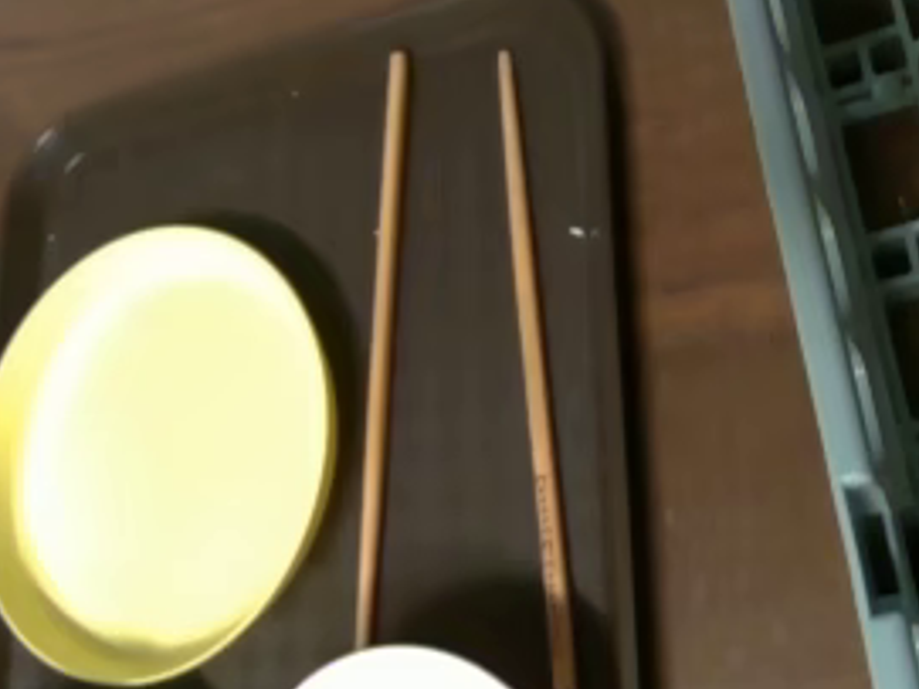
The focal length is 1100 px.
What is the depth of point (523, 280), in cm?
39.5
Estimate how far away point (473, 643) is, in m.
0.380
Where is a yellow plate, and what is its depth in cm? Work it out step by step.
Position in the image: (154, 422)
Endpoints: (96, 682), (209, 231)
Size in pixels = √((209 - 96)² + (682 - 231)²) = 465 px
Actual size ≈ 18.5 cm
Depth = focal length × actual size / size in pixels = 1100 × 18.5 / 465 = 43.8 cm
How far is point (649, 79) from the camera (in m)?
0.398
